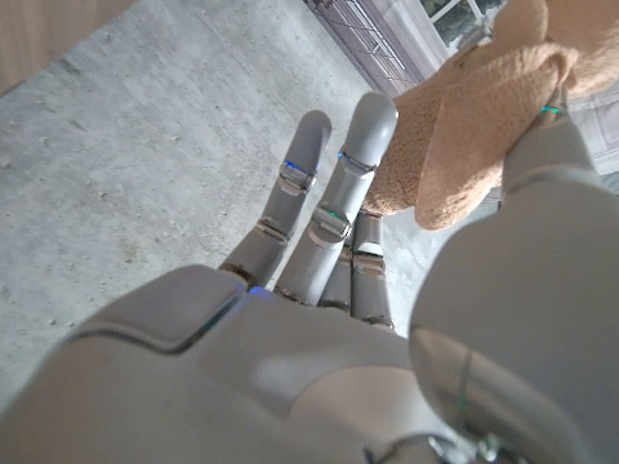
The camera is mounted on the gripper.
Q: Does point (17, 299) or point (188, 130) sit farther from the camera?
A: point (188, 130)
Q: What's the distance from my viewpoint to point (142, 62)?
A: approx. 55.0 centimetres
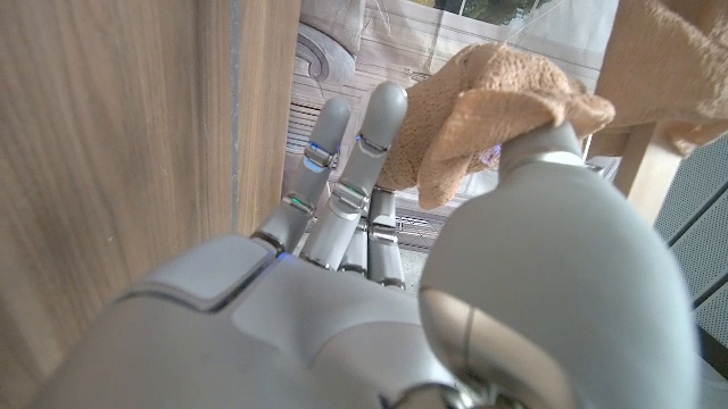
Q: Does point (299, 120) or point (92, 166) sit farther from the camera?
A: point (299, 120)
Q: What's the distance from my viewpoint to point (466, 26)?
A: approx. 51.5 centimetres
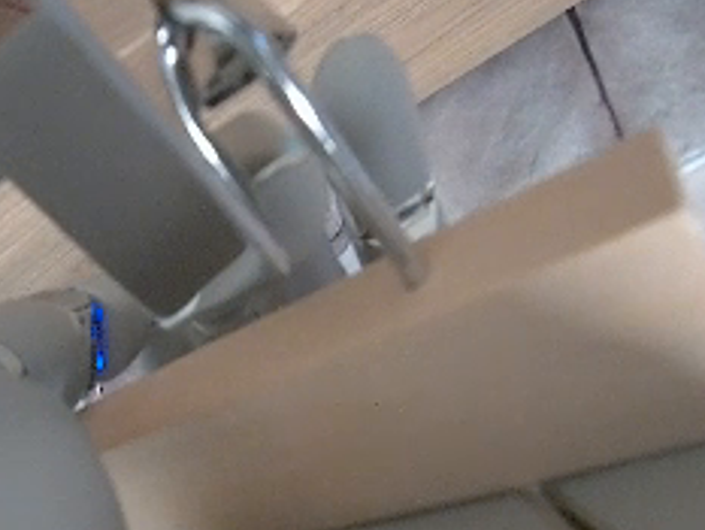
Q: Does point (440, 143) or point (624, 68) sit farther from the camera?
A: point (440, 143)
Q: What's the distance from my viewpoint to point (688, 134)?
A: approx. 44.9 centimetres
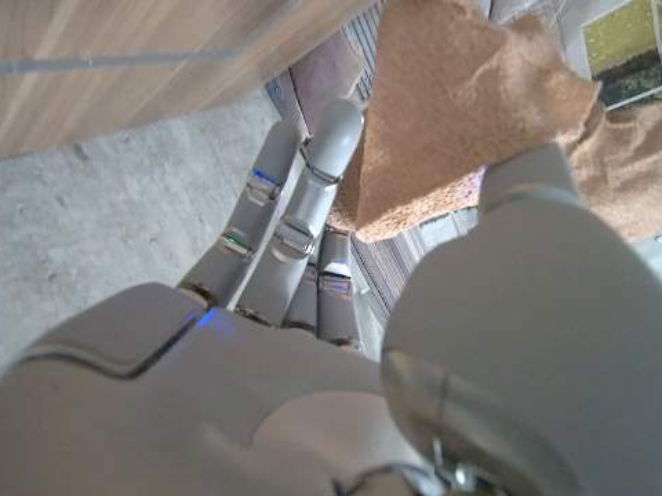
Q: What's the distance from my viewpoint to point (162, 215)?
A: approx. 54.7 centimetres
